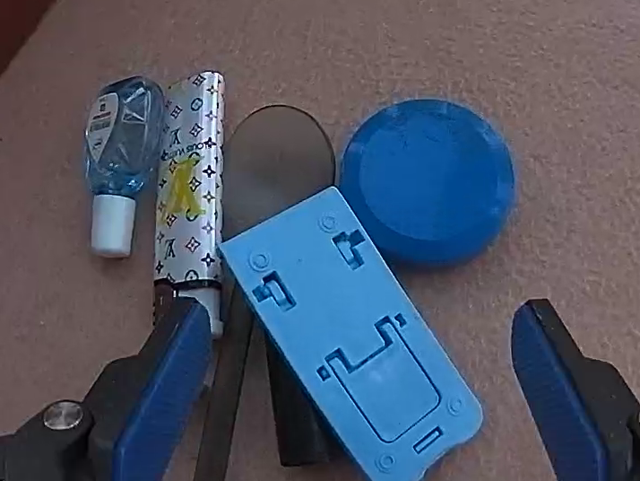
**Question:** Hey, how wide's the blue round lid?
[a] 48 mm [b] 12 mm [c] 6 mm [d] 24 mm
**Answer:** a

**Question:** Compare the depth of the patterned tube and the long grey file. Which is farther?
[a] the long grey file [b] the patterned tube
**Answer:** b

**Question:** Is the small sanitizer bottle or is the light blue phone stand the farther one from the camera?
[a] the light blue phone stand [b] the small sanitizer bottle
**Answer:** b

